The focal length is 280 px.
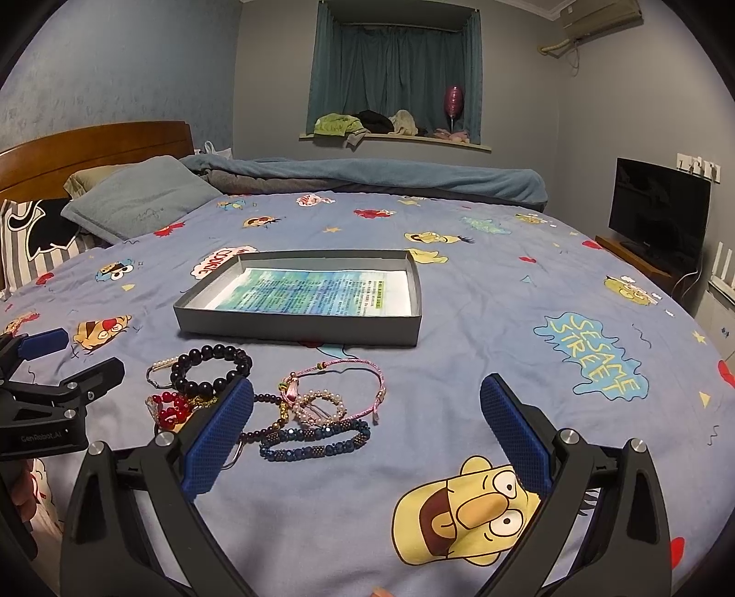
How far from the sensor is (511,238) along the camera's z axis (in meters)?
0.647

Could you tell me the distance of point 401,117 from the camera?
220.8 centimetres

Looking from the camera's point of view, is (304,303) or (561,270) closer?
(304,303)

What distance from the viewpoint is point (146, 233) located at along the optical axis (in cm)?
66.3

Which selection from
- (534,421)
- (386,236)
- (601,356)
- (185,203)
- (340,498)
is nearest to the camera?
(534,421)

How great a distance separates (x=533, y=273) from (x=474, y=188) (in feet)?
2.650

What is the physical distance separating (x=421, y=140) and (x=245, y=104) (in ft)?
5.254

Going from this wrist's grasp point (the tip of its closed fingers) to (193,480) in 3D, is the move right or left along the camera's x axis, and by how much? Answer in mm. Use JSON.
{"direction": "left", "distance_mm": 46}

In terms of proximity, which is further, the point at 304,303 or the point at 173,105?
the point at 173,105

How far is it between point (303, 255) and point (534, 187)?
1148mm

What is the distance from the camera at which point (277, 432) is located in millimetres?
187

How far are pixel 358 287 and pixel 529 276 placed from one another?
0.993ft

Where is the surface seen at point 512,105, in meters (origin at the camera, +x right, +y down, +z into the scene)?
(1.261, -1.661, 1.719)

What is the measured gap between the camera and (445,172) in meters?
1.136

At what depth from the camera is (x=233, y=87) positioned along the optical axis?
179.6 cm

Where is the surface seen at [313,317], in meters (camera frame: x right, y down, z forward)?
(-0.048, 0.015, 0.273)

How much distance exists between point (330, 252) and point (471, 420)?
1.083ft

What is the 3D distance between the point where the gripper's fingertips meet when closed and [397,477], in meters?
0.084

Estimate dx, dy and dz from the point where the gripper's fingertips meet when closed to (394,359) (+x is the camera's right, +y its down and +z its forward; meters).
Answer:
(0.028, 0.019, 0.134)

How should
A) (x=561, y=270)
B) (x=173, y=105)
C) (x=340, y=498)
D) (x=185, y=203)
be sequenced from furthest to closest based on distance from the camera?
(x=173, y=105)
(x=185, y=203)
(x=561, y=270)
(x=340, y=498)

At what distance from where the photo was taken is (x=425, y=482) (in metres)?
0.152

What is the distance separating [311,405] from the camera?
0.212 m

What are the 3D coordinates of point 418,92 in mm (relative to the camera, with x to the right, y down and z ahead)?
(557, -2110, 2250)

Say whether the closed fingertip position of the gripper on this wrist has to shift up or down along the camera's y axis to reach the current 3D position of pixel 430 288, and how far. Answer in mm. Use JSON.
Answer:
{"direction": "up", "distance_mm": 55}

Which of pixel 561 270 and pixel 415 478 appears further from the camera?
pixel 561 270

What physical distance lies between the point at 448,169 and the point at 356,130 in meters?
1.245

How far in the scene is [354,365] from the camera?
0.257 m
